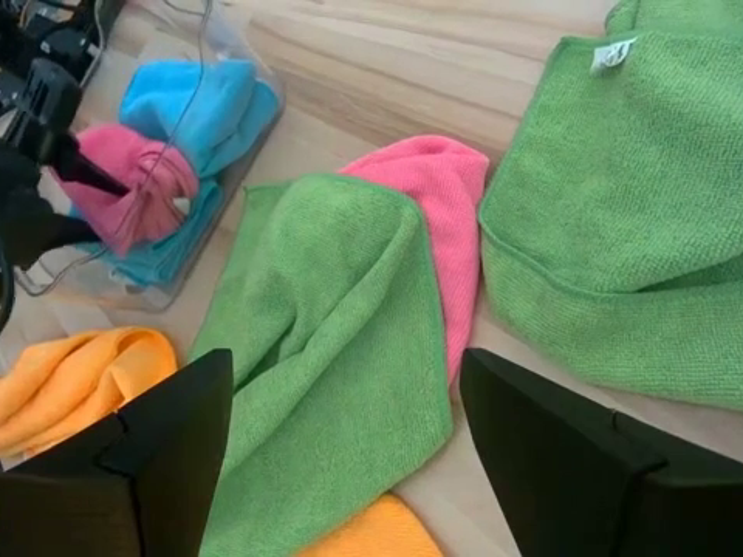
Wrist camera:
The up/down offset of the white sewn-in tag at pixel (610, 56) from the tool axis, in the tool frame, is 7.6 centimetres up.
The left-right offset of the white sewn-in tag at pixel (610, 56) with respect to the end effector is 15.5 centimetres right.
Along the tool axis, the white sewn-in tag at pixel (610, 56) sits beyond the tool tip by 20.2 centimetres.
